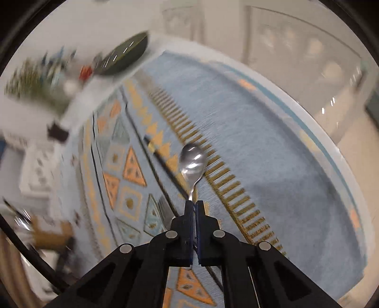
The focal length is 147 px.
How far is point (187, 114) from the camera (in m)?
0.222
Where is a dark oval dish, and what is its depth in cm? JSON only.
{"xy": [125, 55], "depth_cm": 31.3}
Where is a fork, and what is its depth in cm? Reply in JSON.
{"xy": [163, 208], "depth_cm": 19.2}
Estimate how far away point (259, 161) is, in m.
0.165
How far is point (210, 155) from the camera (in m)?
0.189
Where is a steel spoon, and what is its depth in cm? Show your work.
Position in the image: (192, 161)
Endpoints: (179, 168), (203, 174)
Span in the image = sqrt((203 - 179)^2 + (174 - 168)^2) = 25 px
Real span ≈ 3.4 cm
Depth = focal length * real span / span in the image = 147 * 3.4 / 25 = 20.0 cm
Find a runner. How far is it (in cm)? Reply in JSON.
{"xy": [272, 154], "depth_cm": 16.1}
